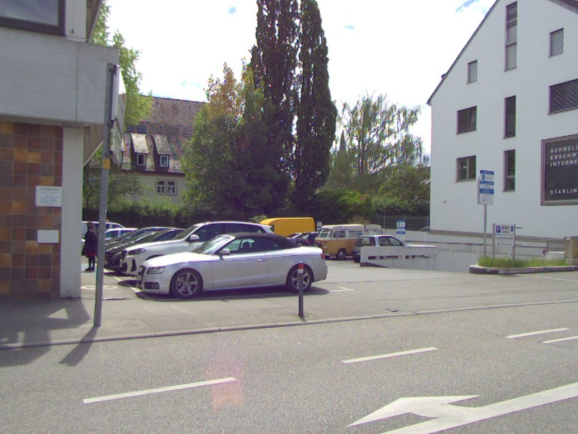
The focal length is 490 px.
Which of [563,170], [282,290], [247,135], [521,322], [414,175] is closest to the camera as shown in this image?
[521,322]

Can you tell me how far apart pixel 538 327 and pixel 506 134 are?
26.8 meters

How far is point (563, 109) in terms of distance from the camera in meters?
28.8

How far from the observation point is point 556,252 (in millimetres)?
21806

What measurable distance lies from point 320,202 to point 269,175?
650cm

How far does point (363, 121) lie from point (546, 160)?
4561cm

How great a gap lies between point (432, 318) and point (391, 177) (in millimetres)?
50158

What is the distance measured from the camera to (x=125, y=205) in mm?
39407

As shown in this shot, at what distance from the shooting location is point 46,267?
31.0ft

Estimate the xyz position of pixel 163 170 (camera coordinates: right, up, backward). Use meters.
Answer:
(-16.17, 5.76, -61.73)

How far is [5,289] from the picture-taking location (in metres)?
9.10

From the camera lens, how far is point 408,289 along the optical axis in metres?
12.1

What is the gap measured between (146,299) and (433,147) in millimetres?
31293

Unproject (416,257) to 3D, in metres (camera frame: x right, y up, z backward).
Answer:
(6.70, -2.06, -26.73)

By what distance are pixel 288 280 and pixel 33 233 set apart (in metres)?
5.60

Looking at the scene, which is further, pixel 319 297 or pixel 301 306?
pixel 319 297

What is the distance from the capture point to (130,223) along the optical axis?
40.0 metres

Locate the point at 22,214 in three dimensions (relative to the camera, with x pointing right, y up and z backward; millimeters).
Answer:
(-5290, 56, -9243)

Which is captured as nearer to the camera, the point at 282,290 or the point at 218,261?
the point at 218,261

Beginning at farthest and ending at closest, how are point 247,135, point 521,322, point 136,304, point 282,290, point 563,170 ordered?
point 247,135
point 563,170
point 282,290
point 136,304
point 521,322

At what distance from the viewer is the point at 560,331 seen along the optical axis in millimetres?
7536

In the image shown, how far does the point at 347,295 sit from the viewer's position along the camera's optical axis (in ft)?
35.9

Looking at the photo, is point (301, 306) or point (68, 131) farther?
point (68, 131)
